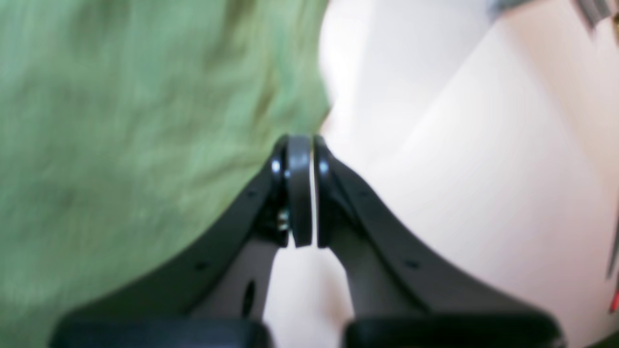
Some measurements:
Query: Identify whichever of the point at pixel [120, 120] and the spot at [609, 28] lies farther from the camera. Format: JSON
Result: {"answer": "spot at [609, 28]"}
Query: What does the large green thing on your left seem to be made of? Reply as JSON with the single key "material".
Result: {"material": "fabric"}
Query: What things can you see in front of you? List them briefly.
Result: Black gripper fingers, a green cloth, a pale surface, and blurry dark objects at the right edge.
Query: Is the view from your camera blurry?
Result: Yes, it's blurry.
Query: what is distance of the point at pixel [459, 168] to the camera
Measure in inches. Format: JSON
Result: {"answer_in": 12.4}
